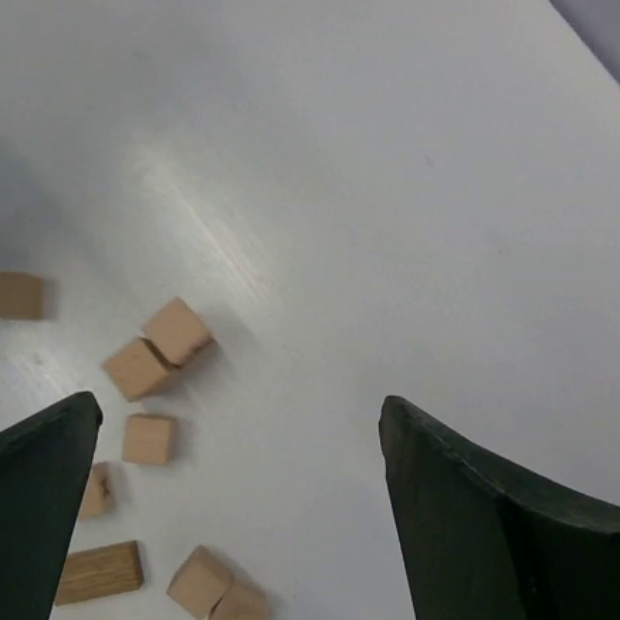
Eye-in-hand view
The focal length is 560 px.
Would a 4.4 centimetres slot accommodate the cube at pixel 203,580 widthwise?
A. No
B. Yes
B. Yes

